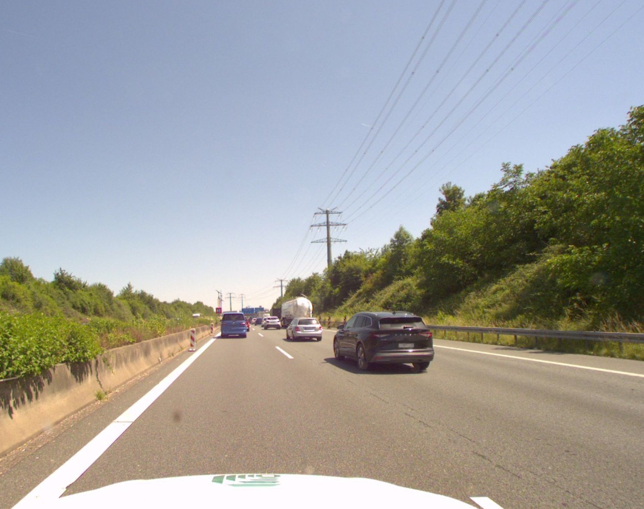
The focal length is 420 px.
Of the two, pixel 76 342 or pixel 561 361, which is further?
pixel 561 361

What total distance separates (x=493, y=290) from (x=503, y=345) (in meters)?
12.0

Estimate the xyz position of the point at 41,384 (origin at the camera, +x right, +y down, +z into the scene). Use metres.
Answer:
(-3.97, 1.78, 5.18)

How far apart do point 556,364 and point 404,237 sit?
1941 inches

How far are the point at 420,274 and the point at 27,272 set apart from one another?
5394 centimetres

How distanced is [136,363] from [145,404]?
4.35 m

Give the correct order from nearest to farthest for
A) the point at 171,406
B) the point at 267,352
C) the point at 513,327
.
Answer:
the point at 171,406 < the point at 267,352 < the point at 513,327

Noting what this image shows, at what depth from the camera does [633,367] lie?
12615mm

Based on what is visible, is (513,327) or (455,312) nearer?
(513,327)

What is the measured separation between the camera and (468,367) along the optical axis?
12.3 m

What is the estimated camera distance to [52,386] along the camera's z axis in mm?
5492

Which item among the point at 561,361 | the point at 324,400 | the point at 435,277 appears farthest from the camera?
the point at 435,277

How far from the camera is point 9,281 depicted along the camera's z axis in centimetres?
4654

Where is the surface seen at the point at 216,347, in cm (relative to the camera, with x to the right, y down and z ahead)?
(-531, 455, 2009)

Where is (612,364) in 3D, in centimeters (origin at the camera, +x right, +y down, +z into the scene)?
(782, 312, 1319)

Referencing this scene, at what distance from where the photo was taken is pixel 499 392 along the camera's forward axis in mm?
8419

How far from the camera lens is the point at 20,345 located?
4602 mm

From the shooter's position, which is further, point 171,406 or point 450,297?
point 450,297

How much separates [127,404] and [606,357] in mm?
14873

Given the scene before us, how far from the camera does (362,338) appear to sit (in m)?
11.6

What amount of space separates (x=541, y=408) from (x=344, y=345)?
7032 mm

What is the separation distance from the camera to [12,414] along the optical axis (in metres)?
4.37

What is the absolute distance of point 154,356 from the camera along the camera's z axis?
12772mm
